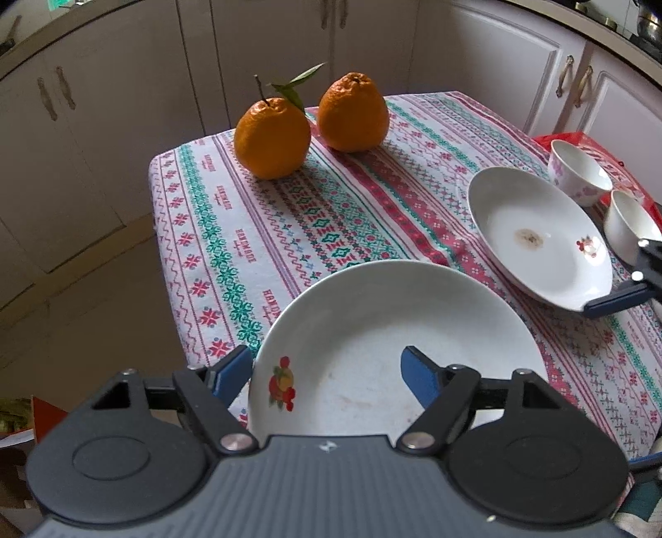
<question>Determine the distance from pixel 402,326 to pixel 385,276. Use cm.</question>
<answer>About 3.6 cm.</answer>
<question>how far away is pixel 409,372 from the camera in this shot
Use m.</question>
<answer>About 0.134 m.</answer>
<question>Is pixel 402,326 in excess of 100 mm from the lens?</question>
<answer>Yes.</answer>
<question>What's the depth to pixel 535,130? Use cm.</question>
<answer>About 70.2 cm.</answer>
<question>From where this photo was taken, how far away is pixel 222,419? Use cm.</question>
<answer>About 6.8 cm.</answer>
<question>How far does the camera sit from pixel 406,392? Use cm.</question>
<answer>About 18.0 cm.</answer>
